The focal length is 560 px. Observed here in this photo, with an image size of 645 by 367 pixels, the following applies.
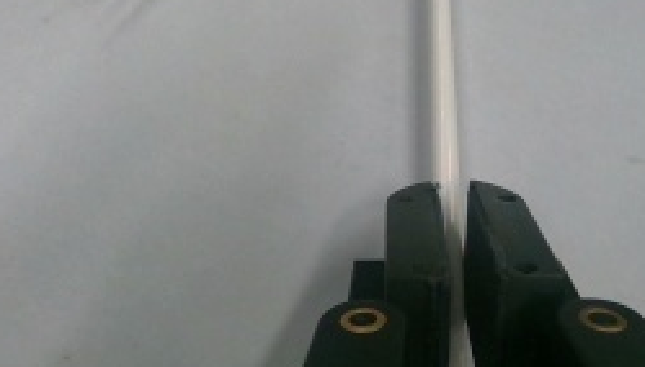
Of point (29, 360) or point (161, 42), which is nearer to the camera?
point (29, 360)

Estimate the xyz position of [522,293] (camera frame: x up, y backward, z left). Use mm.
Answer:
(-14, -70, -26)

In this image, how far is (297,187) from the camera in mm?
121

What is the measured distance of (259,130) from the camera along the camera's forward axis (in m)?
0.127

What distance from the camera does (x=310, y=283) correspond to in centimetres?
11.2

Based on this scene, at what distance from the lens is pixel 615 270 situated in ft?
0.372

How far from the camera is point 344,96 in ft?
0.430

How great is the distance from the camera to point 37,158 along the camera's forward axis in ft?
0.405

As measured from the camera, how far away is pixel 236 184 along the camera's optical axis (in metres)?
0.121

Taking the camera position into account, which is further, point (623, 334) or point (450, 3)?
point (450, 3)

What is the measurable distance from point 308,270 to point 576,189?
6.3 cm

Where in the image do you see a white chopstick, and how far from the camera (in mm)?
(439, 40), 139 mm

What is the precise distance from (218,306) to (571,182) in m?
0.081

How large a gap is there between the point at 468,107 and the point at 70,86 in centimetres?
8.9

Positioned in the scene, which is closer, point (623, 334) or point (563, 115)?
point (623, 334)

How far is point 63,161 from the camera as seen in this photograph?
4.85 inches

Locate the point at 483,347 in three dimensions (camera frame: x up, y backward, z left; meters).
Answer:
(-0.024, -0.078, -0.023)
